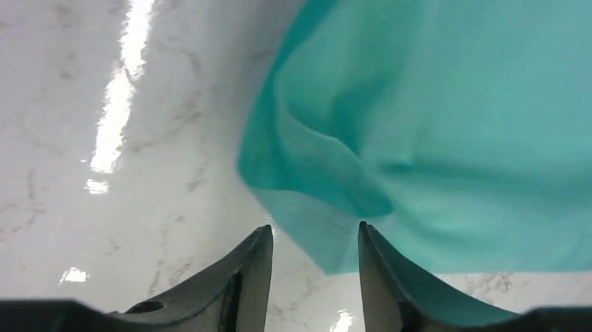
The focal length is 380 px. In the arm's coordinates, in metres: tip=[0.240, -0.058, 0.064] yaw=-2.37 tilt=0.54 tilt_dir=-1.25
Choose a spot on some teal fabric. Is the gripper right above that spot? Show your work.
Teal fabric: at (441, 102)
Spot straight below the gripper: (290, 189)
Offset right in the picture ~ 0.084 m
Offset up in the picture ~ 0.037 m
Picture right, in the arm's axes = (cos(yaw), sin(yaw)) = (cos(-2.37), sin(-2.37)) = (-0.717, -0.697)
Picture up, in the arm's axes = (-sin(yaw), cos(yaw)) = (0.697, -0.717)
Move = offset right * picture right + offset up * picture up = 0.084 * (-0.717, -0.697) + 0.037 * (0.697, -0.717) = (-0.034, -0.085) m
Goal = tip + move = (0.240, -0.058) + (-0.034, -0.085) = (0.206, -0.143) m
Length of the move = sqrt((-0.034)**2 + (-0.085)**2) = 0.092 m
Lined up (within 0.02 m)? 0.092 >= 0.02, so no
